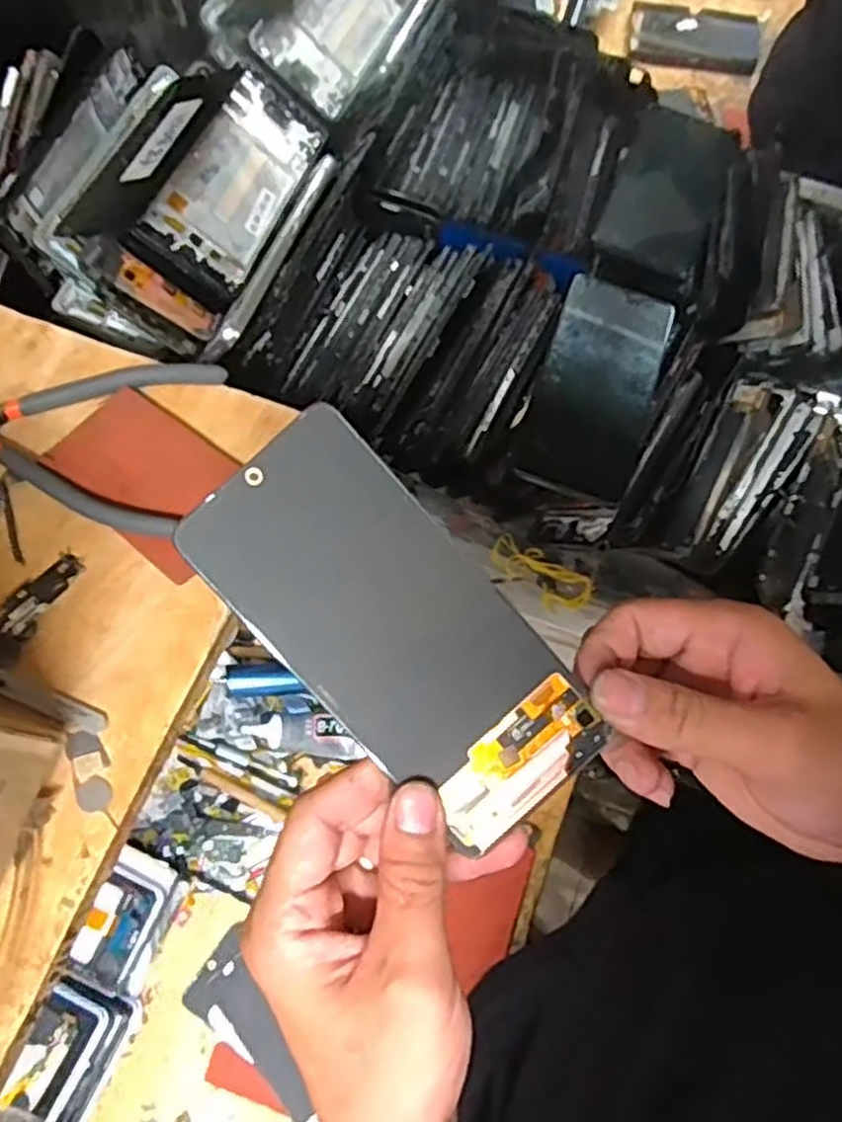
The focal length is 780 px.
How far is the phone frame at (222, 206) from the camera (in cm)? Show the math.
Opposite edges: (294, 107), (169, 282)
Real size ≈ 13.6 cm
Size in the image = sqrt((294 - 169)^2 + (282 - 107)^2) = 215 px
Depth = focal length * real size / size in the image = 780 * 13.6 / 215 = 49.3 cm
